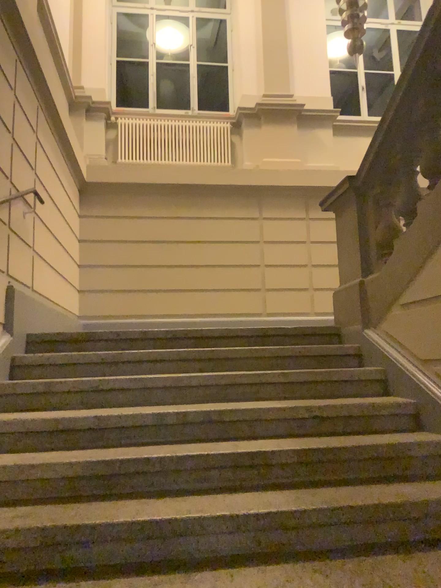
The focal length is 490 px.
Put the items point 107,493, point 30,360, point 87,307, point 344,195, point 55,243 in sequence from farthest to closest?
point 87,307, point 55,243, point 344,195, point 30,360, point 107,493

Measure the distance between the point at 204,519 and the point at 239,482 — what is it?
0.33 meters

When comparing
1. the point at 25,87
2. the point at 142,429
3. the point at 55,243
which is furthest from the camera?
the point at 55,243

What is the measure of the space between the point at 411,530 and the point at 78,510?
3.91 ft

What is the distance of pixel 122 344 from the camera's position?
10.8 feet

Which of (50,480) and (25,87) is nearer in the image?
(50,480)

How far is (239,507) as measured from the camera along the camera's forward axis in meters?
1.74

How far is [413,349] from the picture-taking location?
269 centimetres

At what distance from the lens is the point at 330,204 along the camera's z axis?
3627 mm

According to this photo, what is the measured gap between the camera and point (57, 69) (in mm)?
3977

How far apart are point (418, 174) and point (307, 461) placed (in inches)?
67.9

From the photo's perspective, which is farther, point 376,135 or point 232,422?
point 376,135

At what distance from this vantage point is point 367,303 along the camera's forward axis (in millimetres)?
3162

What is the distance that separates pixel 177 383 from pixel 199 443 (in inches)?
25.0

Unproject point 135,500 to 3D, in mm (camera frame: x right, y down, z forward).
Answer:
(-309, 784, 1803)

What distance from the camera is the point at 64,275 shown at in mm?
4617

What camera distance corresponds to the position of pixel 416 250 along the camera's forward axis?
266 centimetres

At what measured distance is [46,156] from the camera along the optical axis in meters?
4.01

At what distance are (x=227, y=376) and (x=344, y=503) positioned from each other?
1235 millimetres

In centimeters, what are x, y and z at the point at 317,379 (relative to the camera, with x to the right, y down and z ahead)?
(58, 54, 292)

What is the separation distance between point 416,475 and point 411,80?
6.66 ft

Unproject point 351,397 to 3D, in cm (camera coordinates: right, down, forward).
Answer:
(74, 62, 275)

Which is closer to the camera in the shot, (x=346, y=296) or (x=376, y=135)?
(x=376, y=135)
